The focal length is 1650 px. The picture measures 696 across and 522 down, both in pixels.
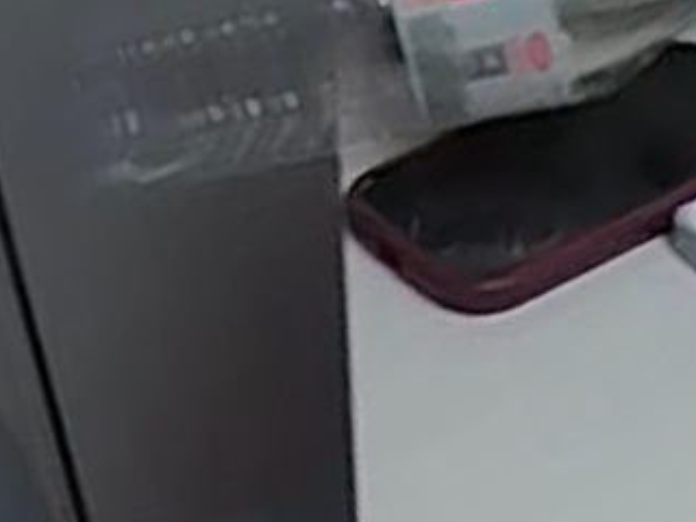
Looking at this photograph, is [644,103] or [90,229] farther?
[90,229]

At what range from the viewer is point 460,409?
521 mm

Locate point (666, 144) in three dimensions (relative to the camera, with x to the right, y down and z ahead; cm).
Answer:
(11.8, -4.3, 60.8)

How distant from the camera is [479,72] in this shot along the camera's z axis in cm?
53.3

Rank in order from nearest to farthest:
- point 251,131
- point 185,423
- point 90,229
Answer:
point 251,131 < point 90,229 < point 185,423

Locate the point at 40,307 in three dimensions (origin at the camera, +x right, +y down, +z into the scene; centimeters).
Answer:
(-13.3, 2.0, 73.5)

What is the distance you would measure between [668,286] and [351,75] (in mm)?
131

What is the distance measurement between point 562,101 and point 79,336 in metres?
0.285

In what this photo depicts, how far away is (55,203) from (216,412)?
205 mm

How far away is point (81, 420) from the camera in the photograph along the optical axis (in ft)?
2.721

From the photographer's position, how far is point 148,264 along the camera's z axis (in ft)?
2.226

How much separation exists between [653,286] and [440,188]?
0.080m

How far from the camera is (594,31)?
571mm

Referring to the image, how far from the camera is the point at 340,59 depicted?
558 millimetres

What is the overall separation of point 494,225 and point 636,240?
84mm

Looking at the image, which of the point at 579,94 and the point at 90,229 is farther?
the point at 90,229

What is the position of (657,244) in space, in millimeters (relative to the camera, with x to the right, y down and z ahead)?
(97, -5, 511)

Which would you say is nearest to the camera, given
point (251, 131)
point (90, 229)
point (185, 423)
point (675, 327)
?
point (675, 327)

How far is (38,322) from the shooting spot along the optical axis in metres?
0.746

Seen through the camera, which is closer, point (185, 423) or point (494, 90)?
point (494, 90)

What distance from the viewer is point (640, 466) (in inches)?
21.80

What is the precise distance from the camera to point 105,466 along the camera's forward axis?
862mm

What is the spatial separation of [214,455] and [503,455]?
33.7cm
